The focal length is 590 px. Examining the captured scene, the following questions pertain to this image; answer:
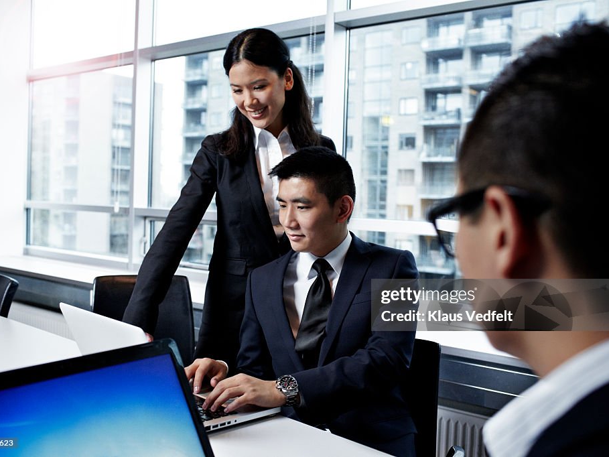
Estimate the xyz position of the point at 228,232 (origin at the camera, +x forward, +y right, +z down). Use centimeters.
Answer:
(210, -27, 1)

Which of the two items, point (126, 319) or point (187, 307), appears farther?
point (187, 307)

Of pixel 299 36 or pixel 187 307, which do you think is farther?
pixel 299 36

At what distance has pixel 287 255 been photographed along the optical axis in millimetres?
1854

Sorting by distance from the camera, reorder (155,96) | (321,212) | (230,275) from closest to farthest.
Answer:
(321,212), (230,275), (155,96)

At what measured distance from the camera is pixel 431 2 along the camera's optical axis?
271cm

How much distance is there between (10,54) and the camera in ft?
15.2

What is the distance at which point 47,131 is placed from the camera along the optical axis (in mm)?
4780

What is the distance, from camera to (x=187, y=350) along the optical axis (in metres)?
2.54

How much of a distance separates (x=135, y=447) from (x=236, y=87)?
4.19 ft

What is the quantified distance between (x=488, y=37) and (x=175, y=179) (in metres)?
2.18

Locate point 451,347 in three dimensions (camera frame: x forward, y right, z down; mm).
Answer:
(2336, 582, 469)

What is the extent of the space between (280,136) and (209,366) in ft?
3.02

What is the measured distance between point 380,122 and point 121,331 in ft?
6.58

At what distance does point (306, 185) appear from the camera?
1789 mm

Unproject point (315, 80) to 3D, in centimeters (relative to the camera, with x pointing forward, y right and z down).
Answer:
(322, 6, -80)

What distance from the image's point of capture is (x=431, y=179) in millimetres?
2778

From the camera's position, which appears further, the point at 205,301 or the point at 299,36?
the point at 299,36

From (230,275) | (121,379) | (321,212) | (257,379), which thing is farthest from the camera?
(230,275)

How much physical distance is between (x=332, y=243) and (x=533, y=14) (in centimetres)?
151

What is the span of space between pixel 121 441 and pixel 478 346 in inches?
67.7

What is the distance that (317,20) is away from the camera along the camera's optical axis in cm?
310

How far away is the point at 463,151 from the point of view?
0.57 metres
